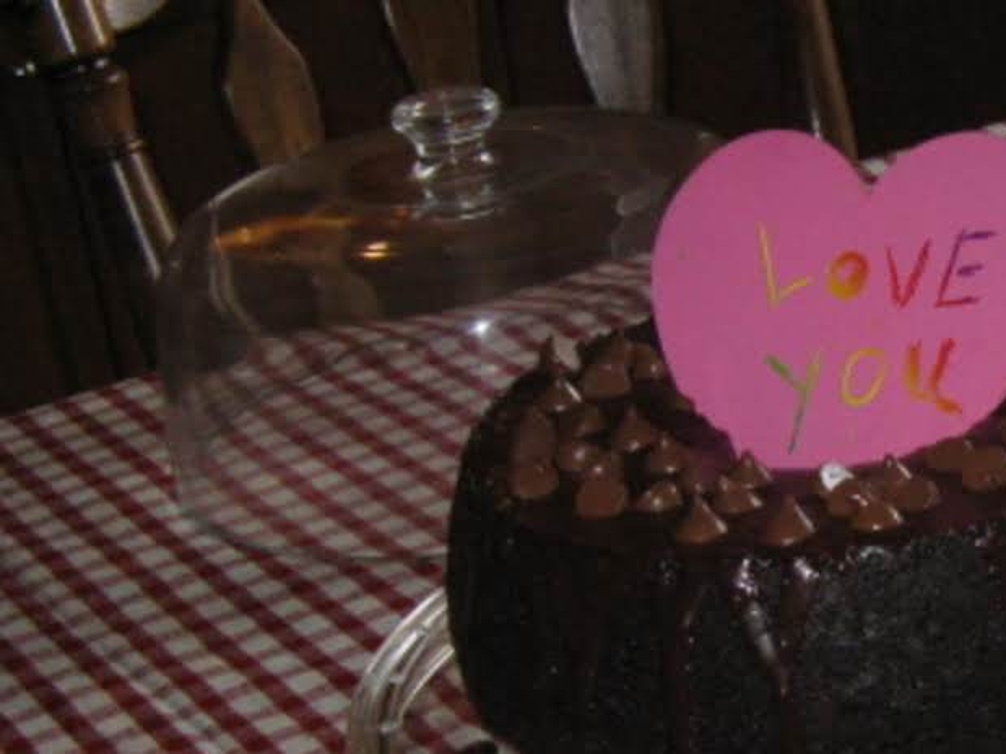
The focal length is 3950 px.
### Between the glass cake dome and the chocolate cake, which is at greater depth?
The glass cake dome.

